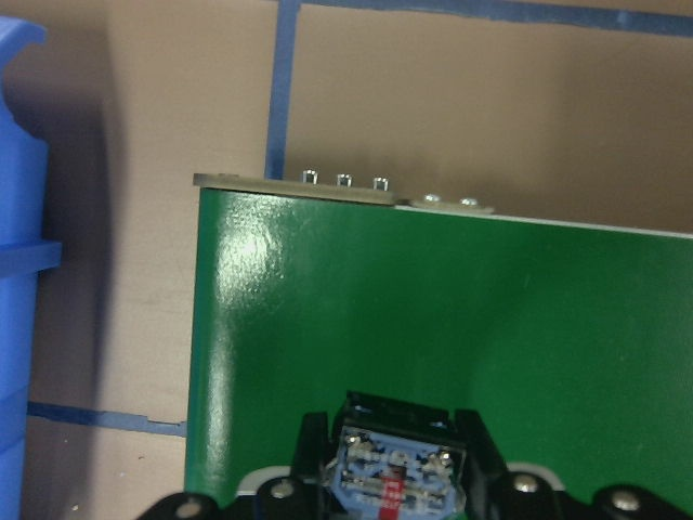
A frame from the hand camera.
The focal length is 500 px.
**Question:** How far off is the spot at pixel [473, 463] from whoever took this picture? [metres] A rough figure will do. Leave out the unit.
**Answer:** 0.12

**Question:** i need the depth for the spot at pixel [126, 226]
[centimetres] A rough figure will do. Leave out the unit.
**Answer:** 27

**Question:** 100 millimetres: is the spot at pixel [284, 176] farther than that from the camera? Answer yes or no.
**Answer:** yes

